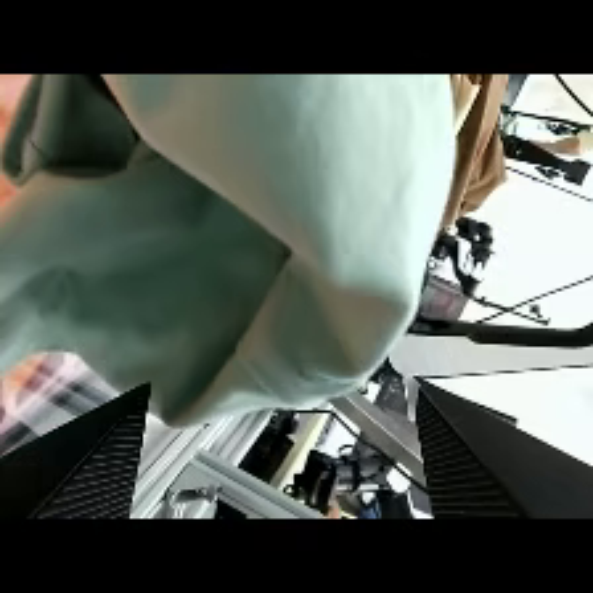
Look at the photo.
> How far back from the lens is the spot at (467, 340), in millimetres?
The spot at (467, 340) sits about 741 millimetres away.
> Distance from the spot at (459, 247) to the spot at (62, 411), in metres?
My estimate is 2.528 metres.
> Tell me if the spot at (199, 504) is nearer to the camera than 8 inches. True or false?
false
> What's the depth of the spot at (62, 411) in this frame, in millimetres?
The camera is 344 millimetres from the spot at (62, 411).
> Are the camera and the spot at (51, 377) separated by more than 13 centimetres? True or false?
true
